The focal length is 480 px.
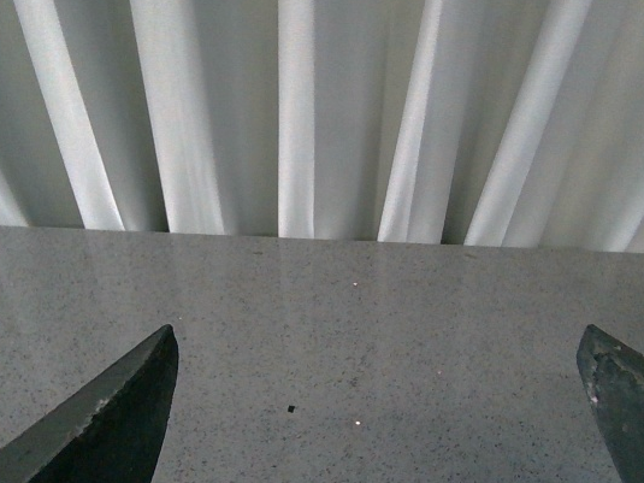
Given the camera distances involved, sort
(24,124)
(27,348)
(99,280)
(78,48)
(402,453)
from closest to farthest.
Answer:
(402,453)
(27,348)
(78,48)
(99,280)
(24,124)

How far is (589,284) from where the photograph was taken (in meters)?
0.58

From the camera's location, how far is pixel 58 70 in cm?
52.4

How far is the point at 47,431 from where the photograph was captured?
0.224 feet

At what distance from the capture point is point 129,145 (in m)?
0.60

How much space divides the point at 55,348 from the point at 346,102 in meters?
0.40

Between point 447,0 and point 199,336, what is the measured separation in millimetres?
414

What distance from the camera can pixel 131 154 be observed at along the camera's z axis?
61.1 cm

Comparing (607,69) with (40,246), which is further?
(40,246)

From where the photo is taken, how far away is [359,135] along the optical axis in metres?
0.58

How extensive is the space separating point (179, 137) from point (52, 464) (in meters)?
0.55

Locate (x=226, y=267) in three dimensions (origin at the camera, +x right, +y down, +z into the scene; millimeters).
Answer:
(-117, 33, 597)

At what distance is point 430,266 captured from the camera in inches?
23.87

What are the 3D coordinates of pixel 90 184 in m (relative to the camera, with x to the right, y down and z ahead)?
(-0.297, -0.073, 0.620)

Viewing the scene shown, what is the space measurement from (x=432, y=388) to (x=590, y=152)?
14.37 inches

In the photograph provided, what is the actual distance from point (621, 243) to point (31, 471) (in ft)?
2.37

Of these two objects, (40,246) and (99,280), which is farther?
(40,246)

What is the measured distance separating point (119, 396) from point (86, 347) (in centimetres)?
45.3

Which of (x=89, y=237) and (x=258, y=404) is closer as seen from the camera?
(x=258, y=404)

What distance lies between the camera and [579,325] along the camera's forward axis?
1.685ft

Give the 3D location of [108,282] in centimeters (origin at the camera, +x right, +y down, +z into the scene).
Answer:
(-25.0, 4.8, 56.5)

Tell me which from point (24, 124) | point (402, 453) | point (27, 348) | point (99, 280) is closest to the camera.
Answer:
point (402, 453)

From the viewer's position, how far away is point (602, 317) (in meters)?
0.53
